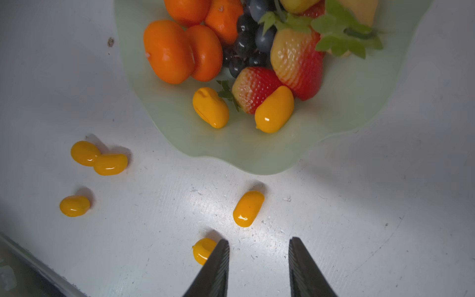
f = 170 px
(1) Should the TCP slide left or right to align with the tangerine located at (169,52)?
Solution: left
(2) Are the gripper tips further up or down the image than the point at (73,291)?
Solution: up
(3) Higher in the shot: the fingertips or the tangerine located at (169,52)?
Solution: the tangerine located at (169,52)
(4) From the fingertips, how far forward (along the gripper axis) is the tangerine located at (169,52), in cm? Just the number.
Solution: 8.4
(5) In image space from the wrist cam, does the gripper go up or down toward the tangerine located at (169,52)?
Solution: up
